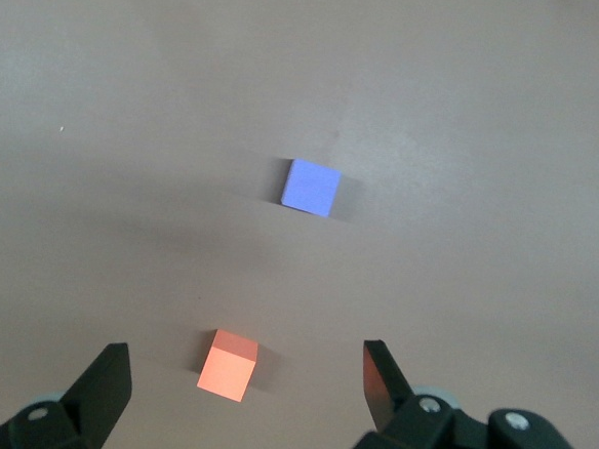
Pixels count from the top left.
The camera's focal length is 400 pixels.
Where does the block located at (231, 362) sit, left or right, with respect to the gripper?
Left
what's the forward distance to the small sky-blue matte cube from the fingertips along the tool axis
~33.9 cm
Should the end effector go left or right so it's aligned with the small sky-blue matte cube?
Right
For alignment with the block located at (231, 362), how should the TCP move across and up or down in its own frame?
4.1 cm to the left, then 18.8 cm down
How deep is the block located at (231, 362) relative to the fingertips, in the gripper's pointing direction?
~33.7 cm
